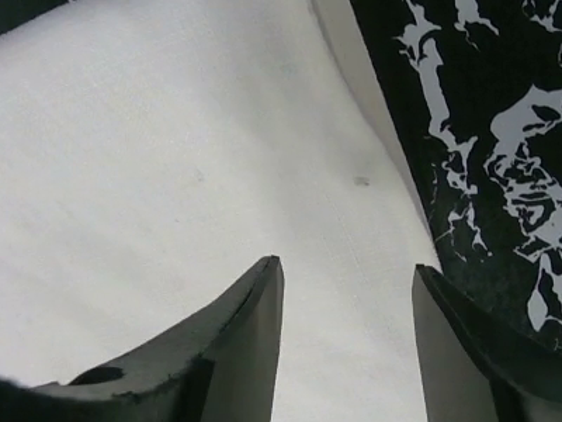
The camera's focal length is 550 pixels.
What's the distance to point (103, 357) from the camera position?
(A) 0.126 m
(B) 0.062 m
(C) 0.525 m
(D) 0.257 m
D
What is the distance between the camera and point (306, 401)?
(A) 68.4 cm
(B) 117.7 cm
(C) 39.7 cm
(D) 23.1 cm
D
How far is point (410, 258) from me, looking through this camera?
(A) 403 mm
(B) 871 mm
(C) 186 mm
C
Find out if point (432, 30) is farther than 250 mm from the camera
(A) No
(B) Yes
A
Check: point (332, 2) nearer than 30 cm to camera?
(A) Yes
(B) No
A
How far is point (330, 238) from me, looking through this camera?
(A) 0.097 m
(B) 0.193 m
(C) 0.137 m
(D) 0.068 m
B
